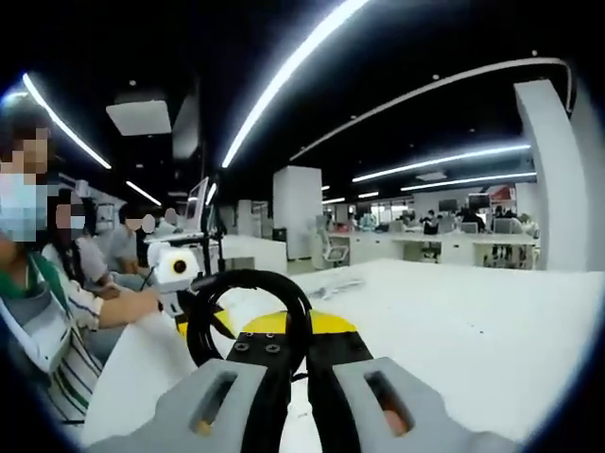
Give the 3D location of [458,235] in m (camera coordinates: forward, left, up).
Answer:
(2.172, -2.243, -0.135)

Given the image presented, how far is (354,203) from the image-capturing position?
18.424 ft

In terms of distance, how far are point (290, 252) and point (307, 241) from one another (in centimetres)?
51.5

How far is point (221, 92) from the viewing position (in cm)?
207.3

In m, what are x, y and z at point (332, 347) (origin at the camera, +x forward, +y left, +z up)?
(0.074, -0.014, -0.052)

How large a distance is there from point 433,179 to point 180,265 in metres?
5.912

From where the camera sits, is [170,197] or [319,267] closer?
[319,267]

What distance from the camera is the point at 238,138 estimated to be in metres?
3.304

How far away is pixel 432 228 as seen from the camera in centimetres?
257.8

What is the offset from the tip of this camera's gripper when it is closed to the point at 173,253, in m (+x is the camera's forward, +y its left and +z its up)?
(0.135, 0.206, 0.013)

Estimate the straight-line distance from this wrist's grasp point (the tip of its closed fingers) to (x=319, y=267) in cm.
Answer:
392.3

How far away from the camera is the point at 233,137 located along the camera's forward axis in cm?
338.6

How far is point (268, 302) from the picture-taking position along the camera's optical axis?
516 millimetres

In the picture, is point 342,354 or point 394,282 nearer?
point 342,354

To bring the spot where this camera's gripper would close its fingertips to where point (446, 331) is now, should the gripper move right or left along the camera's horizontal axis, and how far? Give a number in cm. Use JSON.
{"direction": "right", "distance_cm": 26.4}

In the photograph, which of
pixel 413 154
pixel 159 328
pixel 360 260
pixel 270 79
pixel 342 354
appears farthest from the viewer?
pixel 413 154

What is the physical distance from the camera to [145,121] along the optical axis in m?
1.948

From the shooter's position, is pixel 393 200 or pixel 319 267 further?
pixel 393 200

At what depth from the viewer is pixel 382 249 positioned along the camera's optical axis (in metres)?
2.642

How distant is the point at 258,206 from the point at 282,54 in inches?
169.47

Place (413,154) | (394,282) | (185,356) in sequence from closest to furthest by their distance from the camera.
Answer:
(185,356), (394,282), (413,154)

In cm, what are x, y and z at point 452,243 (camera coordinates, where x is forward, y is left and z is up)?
(174.0, -168.2, -18.9)

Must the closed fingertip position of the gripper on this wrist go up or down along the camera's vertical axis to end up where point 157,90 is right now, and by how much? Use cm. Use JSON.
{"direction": "up", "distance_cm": 172.6}

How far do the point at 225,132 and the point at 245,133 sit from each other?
0.412 m

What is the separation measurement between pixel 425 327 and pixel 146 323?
0.590 metres

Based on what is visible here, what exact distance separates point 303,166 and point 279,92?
2907mm

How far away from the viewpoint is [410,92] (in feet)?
6.301
